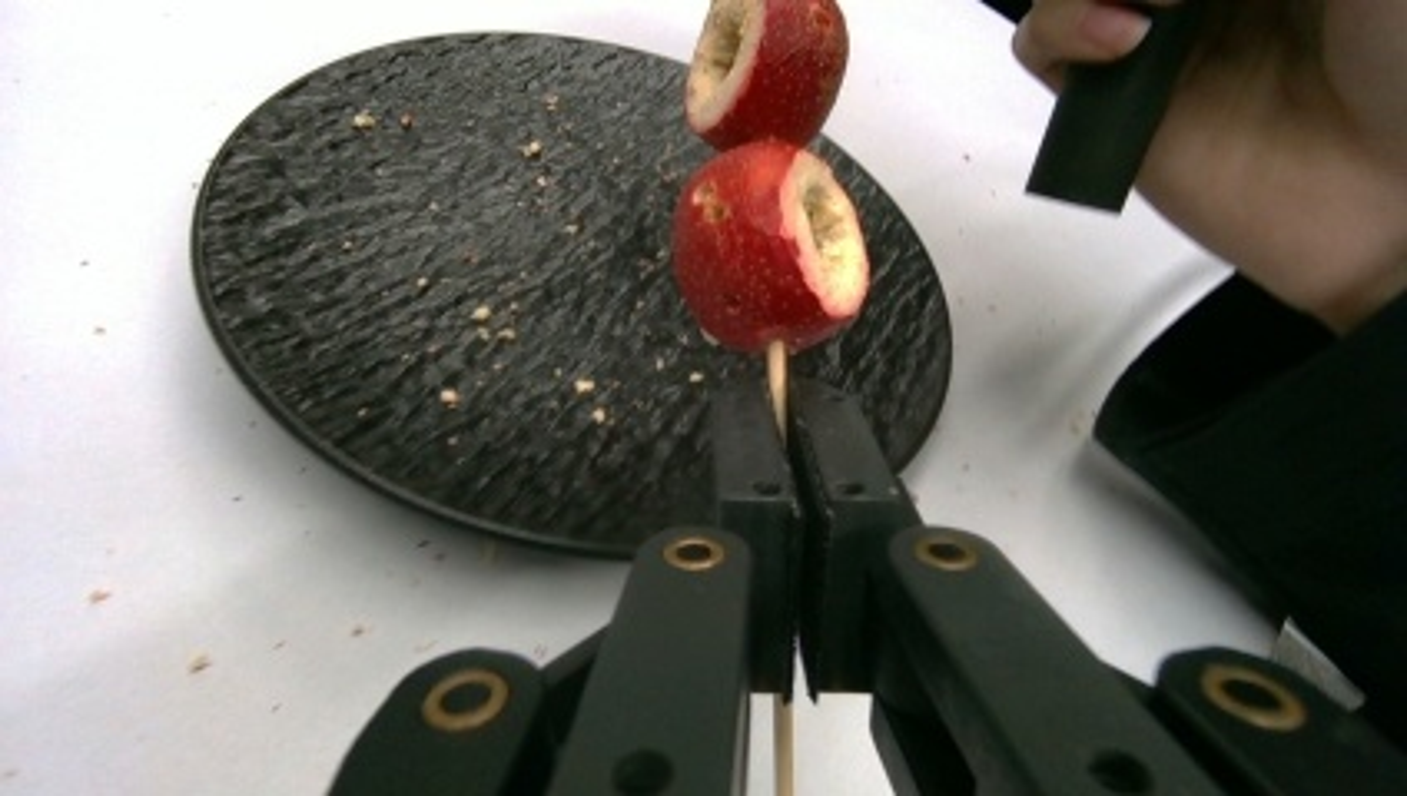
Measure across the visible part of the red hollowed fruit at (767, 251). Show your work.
Actual size ≈ 2.5 cm
Endpoints: (734, 152), (799, 347)
Size in the image = √((799 − 734)² + (347 − 152)²) = 206 px
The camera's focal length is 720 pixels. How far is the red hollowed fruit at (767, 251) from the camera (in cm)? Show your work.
Depth = focal length × actual size ÷ size in the image = 720 × 2.5 ÷ 206 = 8.7 cm
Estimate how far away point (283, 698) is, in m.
0.135
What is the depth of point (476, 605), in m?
0.155
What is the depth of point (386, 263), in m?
0.191
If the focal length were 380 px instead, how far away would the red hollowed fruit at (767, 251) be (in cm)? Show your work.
Depth = focal length × actual size ÷ size in the image = 380 × 2.5 ÷ 206 = 4.6 cm
